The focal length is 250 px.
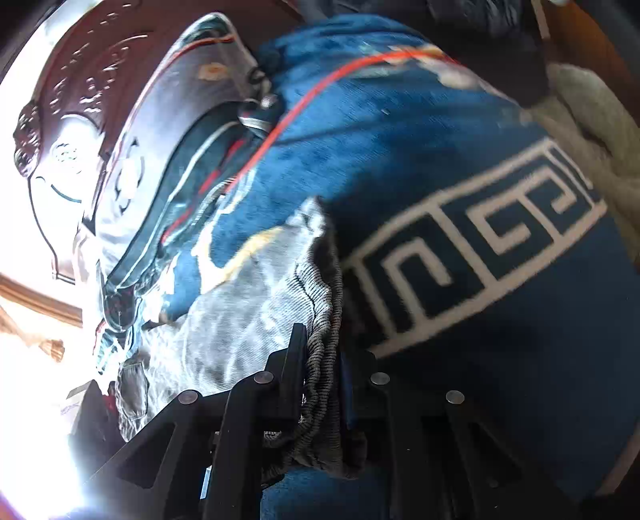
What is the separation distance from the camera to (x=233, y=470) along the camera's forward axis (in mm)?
41

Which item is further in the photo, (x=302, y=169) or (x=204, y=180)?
(x=204, y=180)

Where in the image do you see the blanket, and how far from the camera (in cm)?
(460, 168), 11.1 cm

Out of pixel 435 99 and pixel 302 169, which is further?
pixel 302 169

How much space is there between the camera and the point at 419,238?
0.111 metres

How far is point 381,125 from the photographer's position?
0.471 ft

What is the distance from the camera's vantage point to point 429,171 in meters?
0.119

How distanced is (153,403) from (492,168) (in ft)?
1.550

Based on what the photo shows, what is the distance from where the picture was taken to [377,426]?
0.062 meters

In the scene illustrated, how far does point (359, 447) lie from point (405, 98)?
0.214 metres

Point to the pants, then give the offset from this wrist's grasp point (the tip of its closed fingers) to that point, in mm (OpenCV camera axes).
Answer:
(248, 316), offset (-49, -2, 36)

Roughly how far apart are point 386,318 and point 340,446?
0.063 metres

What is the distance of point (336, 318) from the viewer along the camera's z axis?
10.7 cm

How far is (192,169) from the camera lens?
0.282 m

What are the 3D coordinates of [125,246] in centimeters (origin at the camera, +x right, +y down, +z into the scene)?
(-43.9, -4.6, 43.6)

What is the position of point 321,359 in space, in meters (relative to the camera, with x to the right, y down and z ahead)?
(0.002, 0.038, 0.096)

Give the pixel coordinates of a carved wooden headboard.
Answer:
(80, 96)

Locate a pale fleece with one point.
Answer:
(592,132)

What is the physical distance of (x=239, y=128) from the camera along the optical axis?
0.254 m

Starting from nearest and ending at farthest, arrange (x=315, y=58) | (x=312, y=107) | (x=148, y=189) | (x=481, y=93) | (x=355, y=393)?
(x=355, y=393)
(x=481, y=93)
(x=312, y=107)
(x=315, y=58)
(x=148, y=189)

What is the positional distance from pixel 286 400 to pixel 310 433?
27mm
